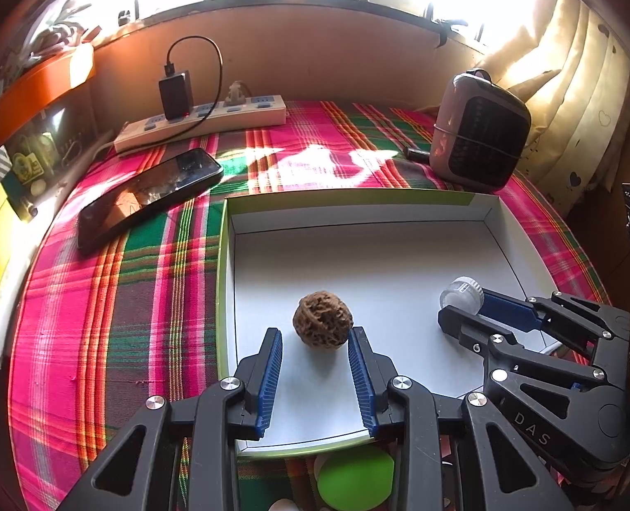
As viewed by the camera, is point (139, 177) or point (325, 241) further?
point (139, 177)

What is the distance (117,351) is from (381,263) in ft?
0.628

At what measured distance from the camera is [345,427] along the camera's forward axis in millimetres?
108

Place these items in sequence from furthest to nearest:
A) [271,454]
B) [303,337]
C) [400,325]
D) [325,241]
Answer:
[325,241], [400,325], [303,337], [271,454]

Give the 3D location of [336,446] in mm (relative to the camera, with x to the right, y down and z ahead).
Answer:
(8, 71, 75)

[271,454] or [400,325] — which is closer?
[271,454]

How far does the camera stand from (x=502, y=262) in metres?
0.188

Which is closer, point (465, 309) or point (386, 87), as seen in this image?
point (465, 309)

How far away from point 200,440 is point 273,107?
0.353 meters

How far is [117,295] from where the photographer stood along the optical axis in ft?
0.467

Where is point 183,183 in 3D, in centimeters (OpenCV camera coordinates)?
(-12.0, -6.7, 20.3)

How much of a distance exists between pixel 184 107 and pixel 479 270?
396 mm

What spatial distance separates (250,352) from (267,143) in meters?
0.237

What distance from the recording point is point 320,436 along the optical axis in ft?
0.340

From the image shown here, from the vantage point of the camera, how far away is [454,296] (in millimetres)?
139

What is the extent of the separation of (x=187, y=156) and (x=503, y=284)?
0.333m

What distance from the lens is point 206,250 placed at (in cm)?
17.2

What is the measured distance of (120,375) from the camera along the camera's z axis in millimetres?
110

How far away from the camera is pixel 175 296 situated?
0.488 feet

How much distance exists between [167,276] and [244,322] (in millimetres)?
70

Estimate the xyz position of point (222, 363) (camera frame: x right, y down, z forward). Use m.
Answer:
(-0.039, 0.045, 0.094)

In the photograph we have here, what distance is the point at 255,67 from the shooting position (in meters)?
0.359

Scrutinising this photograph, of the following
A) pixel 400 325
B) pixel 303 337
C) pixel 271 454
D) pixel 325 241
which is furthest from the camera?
pixel 325 241
